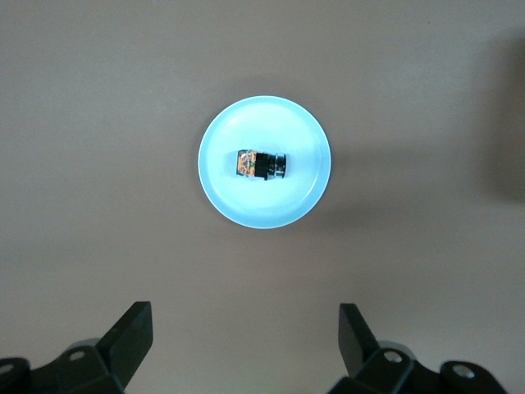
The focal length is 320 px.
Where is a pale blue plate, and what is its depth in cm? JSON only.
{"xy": [272, 125], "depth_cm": 44.7}
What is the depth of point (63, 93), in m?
0.426
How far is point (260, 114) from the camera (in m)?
0.441
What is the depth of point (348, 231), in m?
0.494
